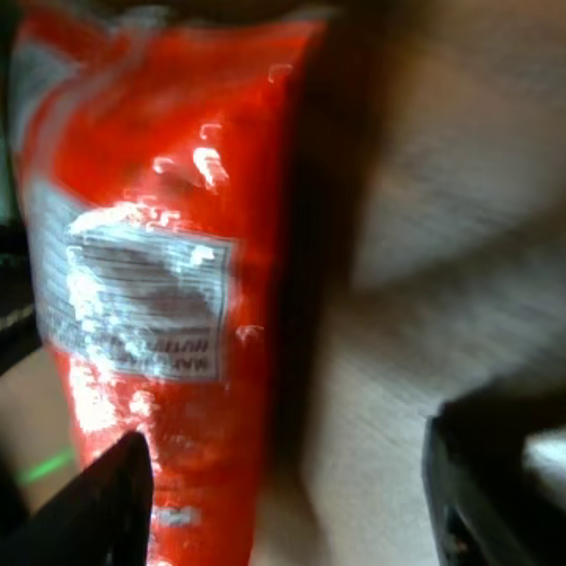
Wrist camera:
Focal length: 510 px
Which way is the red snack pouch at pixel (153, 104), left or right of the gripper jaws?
It's left for the red snack pouch at pixel (153, 104).
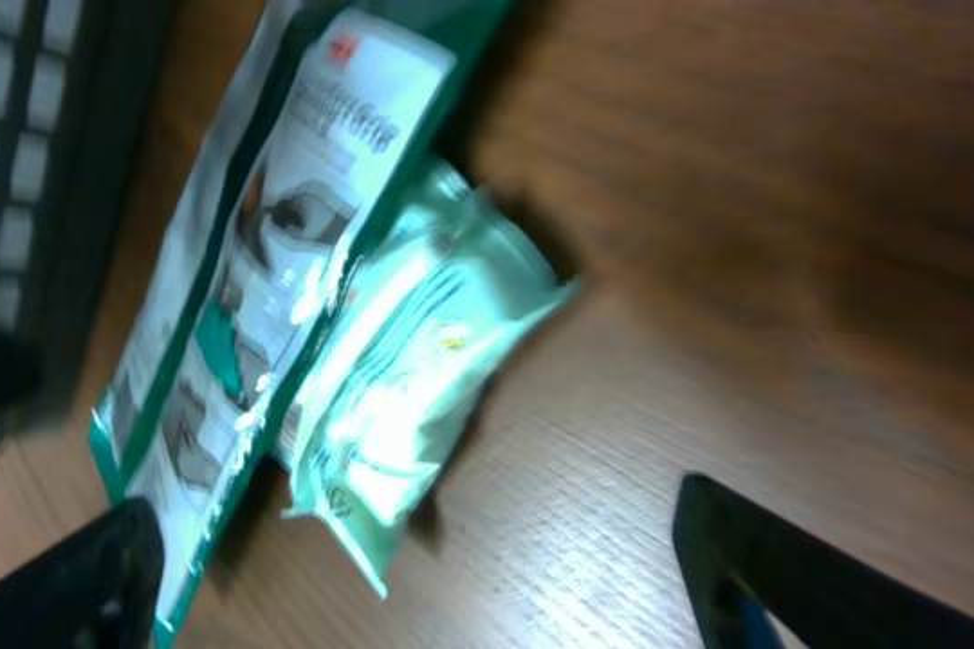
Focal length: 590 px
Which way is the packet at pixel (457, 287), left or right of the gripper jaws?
It's right for the packet at pixel (457, 287).
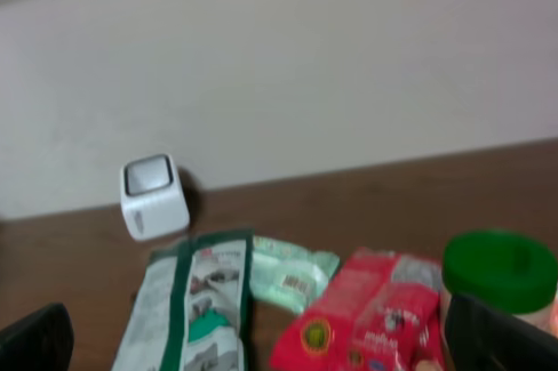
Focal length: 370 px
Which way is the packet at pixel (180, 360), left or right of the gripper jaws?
It's left for the packet at pixel (180, 360).
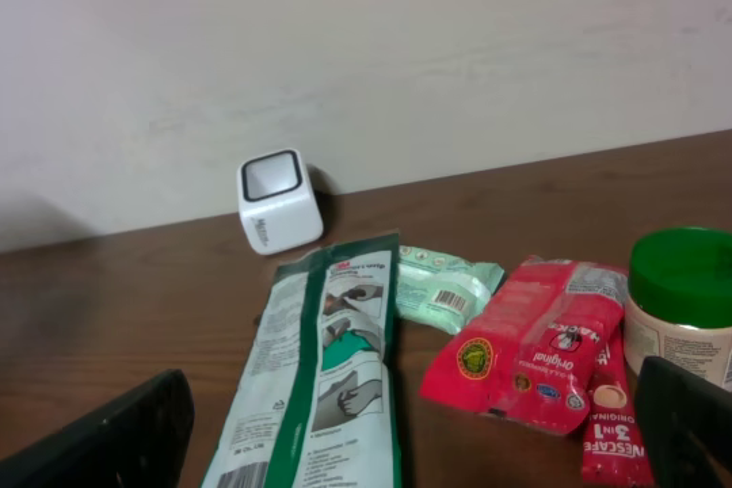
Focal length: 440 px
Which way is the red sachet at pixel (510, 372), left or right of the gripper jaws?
It's right for the red sachet at pixel (510, 372).
